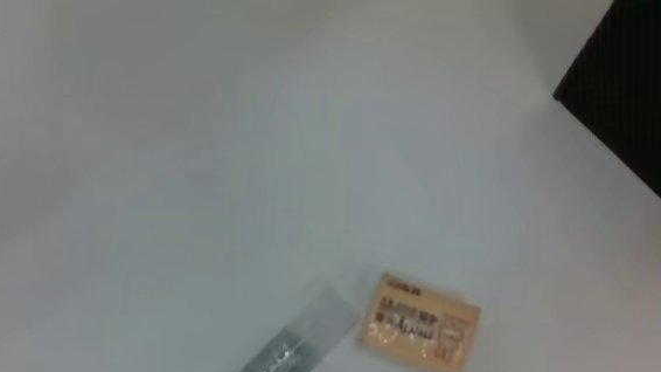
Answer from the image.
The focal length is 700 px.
Hey, how wide's the eraser (cm)? Tell me briefly.
Answer:
Looks like 3 cm.
If I'm looking through this camera, how far away is the eraser (cm)? Tell me briefly.
Answer:
Somewhere near 21 cm.
